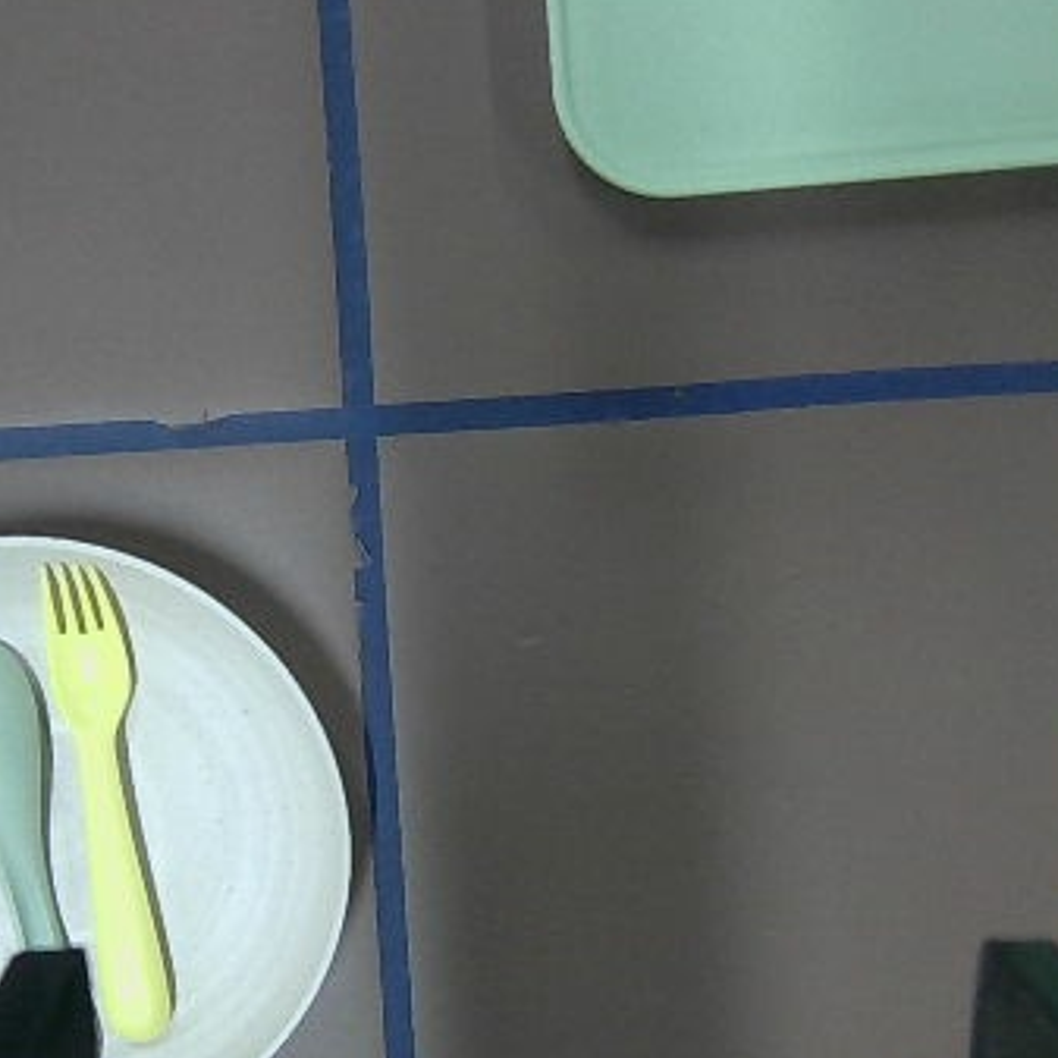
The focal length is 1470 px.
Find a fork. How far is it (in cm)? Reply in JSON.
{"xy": [80, 610], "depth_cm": 47.1}
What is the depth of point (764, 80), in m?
0.449
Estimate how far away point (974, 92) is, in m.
0.449
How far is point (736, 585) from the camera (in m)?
0.476
